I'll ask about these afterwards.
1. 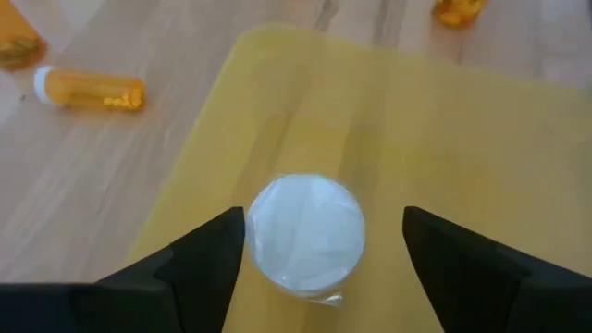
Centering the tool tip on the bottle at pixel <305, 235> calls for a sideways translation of 0.7 centimetres left.
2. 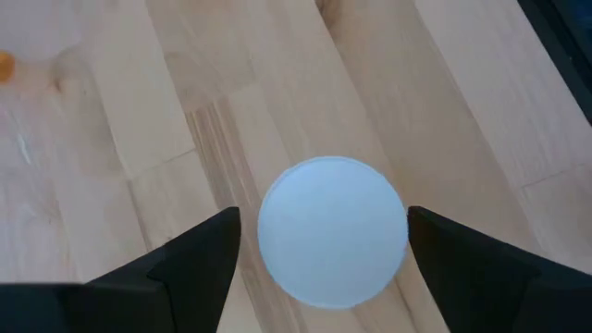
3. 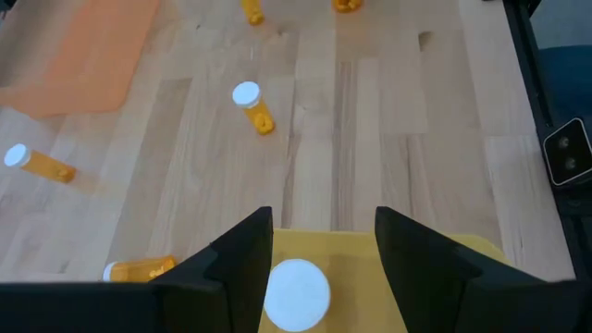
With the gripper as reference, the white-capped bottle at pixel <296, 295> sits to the left.
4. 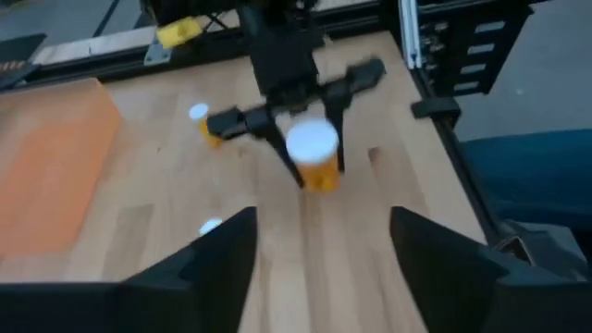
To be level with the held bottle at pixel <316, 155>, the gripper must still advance 14.1 centimetres.
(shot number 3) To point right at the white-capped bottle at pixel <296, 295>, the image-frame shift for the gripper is down.
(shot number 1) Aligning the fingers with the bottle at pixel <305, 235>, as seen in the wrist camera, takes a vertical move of 0.6 centimetres down.
